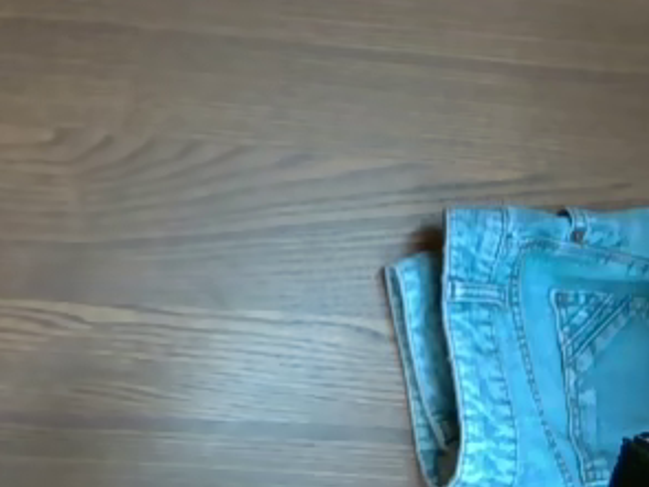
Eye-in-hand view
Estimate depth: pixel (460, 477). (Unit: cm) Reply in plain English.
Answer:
I'd estimate 45.7 centimeters.
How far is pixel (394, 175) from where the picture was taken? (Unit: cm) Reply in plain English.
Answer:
Roughly 53.8 centimeters.
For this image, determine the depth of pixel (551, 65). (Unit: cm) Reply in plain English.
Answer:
Around 59.0 centimeters.
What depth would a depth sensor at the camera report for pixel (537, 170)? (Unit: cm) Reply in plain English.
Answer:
Looks like 56.3 centimeters.
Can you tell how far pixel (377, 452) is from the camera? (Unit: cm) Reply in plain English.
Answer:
Pixel (377, 452) sits about 48.6 centimeters away.
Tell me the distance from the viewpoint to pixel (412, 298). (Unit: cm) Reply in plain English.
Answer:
Looks like 50.3 centimeters.
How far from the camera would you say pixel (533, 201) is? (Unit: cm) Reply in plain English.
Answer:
55.6 centimeters or so.
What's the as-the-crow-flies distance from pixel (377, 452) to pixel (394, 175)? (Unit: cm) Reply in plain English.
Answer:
Somewhere around 19.8 centimeters.
